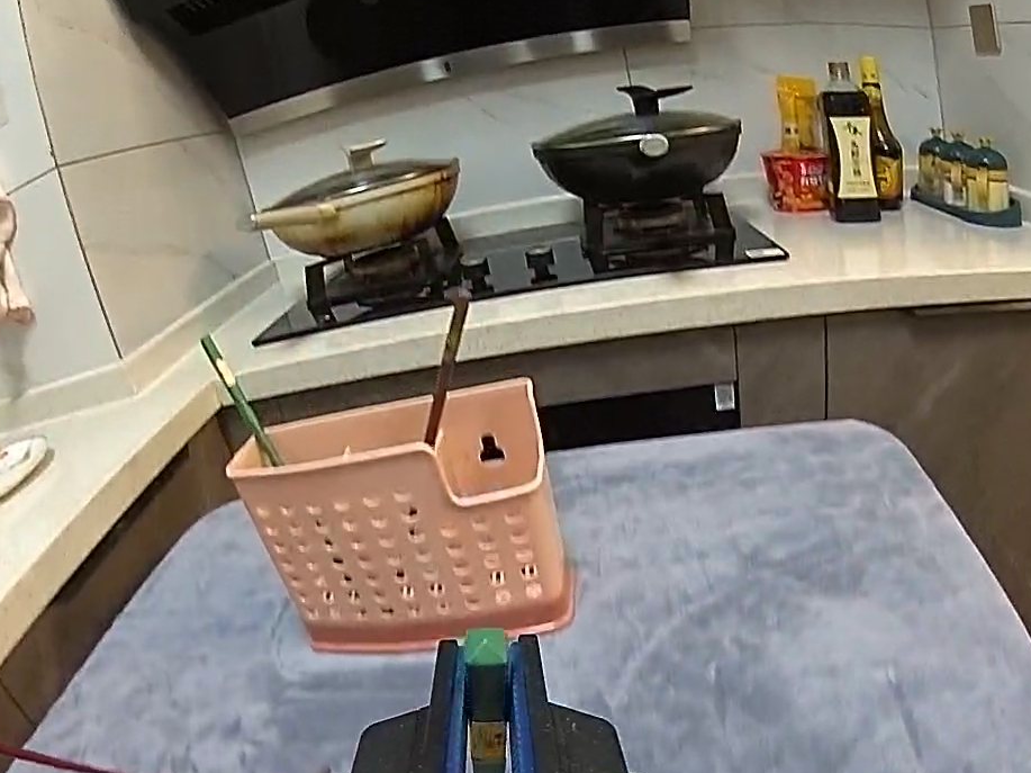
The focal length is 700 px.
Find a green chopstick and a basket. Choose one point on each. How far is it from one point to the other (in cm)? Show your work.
Green chopstick: at (263, 442), depth ≈ 43.8 cm
Basket: at (395, 544), depth ≈ 40.3 cm
Difference across the image ≈ 11.1 cm
Depth difference = 43.8 − 40.3 = 3.5 cm
Total distance = √(difference across the image² + depth difference²) = √(11.1² + 3.5²) = 11.6 cm
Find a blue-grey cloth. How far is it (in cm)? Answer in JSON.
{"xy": [795, 640], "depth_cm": 37.0}
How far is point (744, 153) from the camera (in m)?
1.17
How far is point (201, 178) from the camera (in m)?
1.11
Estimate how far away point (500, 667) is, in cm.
11.2
